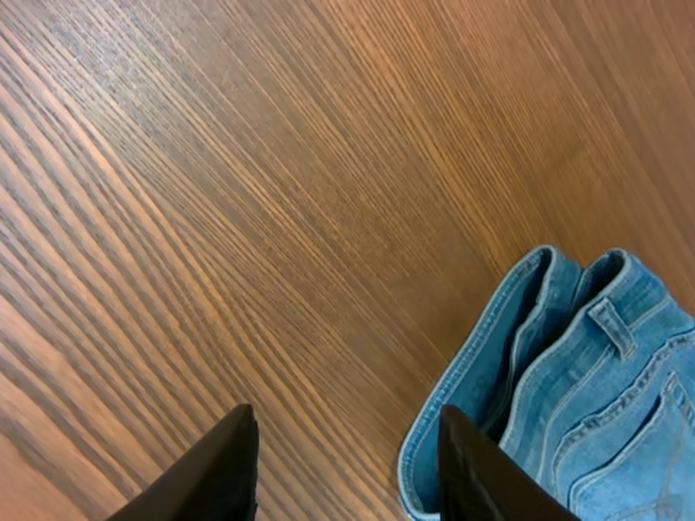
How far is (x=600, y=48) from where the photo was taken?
0.288 metres

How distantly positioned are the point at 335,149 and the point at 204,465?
0.607ft

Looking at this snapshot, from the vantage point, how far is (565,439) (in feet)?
0.905

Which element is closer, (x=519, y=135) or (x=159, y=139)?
(x=159, y=139)

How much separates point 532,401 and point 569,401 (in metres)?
0.028

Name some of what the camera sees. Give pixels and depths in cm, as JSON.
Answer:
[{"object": "waistband", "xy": [582, 361], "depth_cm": 26.7}]

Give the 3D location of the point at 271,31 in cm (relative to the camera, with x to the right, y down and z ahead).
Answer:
(-3.5, -10.6, 21.6)

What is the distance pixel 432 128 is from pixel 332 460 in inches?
7.25

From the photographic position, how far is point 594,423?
0.929 feet

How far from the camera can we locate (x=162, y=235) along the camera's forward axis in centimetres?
20.8

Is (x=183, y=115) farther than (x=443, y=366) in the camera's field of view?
No

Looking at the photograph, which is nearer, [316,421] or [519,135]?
[316,421]

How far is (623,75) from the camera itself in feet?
0.972

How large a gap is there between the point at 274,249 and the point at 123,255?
0.066 meters

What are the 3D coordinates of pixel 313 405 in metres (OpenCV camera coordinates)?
(-0.017, 0.074, 0.240)

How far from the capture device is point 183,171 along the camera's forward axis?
20.8 cm

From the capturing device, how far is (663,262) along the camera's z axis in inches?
12.83

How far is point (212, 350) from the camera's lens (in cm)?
22.0
